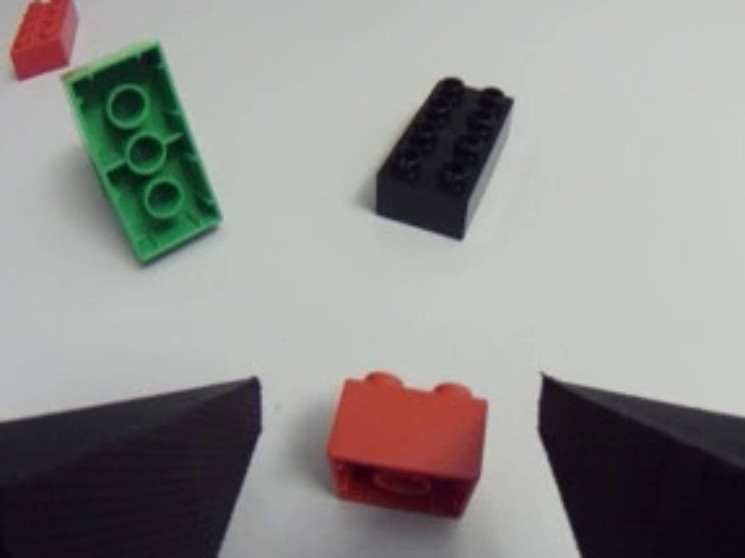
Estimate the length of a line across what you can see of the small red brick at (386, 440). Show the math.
Actual span ≈ 3.1 cm
Opposite edges: (331, 431), (480, 456)
Span in the image = √((480 - 331)² + (456 - 431)²) = 151 px
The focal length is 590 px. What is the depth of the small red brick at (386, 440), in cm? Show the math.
Depth = focal length · actual span / span in the image = 590 · 3.1 / 151 = 12.1 cm
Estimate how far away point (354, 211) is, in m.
0.204
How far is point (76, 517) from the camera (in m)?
0.049
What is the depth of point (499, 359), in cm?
16.5
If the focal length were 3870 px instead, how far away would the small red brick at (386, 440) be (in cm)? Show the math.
Depth = focal length · actual span / span in the image = 3870 · 3.1 / 151 = 79.5 cm
